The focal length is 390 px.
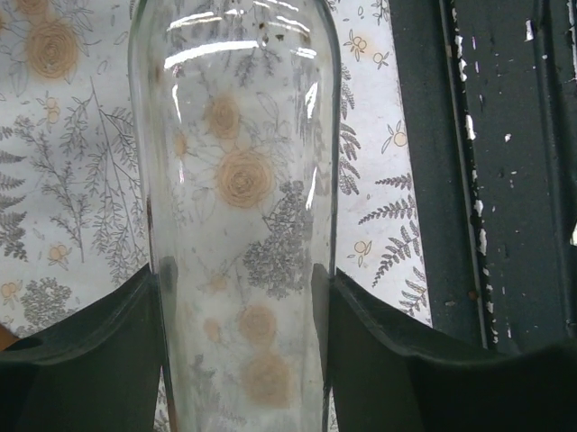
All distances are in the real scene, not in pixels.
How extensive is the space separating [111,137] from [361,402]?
10.05 inches

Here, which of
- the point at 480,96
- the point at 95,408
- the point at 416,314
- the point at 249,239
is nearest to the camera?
the point at 95,408

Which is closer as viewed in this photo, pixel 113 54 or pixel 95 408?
pixel 95 408

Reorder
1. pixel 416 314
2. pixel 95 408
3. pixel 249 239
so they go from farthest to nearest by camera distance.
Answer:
pixel 416 314 → pixel 249 239 → pixel 95 408

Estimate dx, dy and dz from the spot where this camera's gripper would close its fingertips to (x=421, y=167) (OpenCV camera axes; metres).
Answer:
(0.098, -0.051, 0.104)

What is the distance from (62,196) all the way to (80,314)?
0.23 metres

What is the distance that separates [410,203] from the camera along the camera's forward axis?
255 millimetres

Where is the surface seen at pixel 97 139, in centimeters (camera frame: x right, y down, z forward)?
(-14.1, -5.7, 27.4)

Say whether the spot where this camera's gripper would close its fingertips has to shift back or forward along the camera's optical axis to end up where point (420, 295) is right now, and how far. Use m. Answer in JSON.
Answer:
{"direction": "forward", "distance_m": 0.113}

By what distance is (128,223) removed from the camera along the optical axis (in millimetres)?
279

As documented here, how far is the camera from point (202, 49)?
11.5 centimetres

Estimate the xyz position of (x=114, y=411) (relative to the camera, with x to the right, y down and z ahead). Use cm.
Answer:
(-3.4, 3.8, 7.1)

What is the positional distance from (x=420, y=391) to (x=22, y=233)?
0.33 meters

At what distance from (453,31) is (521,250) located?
14.0 centimetres

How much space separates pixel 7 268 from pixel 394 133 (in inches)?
12.39

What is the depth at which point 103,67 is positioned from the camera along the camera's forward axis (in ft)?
0.88

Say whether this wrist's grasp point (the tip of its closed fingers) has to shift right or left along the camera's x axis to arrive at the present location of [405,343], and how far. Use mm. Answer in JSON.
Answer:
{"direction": "right", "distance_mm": 38}

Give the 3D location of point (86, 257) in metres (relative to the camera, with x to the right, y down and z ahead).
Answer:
(-0.157, 0.033, 0.286)

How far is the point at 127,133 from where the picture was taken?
27.0 cm

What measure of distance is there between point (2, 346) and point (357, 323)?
32.3 centimetres

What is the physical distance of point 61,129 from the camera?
276 millimetres

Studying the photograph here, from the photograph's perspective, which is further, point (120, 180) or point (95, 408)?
point (120, 180)

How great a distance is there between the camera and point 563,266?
0.25 m

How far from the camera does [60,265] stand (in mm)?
290

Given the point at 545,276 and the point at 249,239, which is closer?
the point at 249,239

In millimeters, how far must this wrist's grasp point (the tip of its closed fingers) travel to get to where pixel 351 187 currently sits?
129

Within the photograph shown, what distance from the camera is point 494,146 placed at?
0.24 metres
